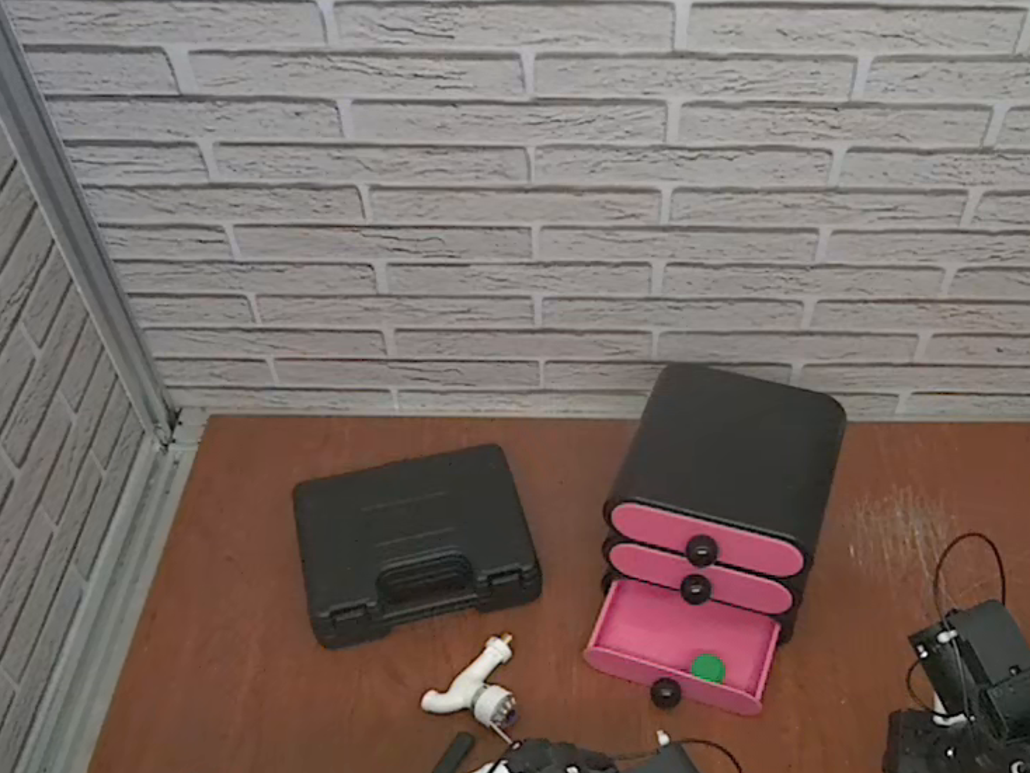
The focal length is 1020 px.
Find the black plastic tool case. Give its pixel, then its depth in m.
(428, 536), 1.049 m
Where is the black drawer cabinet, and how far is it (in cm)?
(752, 453), 99.3 cm
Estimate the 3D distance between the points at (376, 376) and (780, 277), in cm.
48.8
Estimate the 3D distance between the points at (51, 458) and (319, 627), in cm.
32.9
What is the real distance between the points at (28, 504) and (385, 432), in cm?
38.8
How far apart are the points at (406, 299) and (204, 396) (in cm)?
30.3
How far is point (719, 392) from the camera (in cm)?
101.4
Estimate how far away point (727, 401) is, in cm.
101.5
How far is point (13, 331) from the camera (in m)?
0.961
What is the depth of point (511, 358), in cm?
120.4
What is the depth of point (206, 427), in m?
1.231
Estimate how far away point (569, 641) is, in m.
1.033
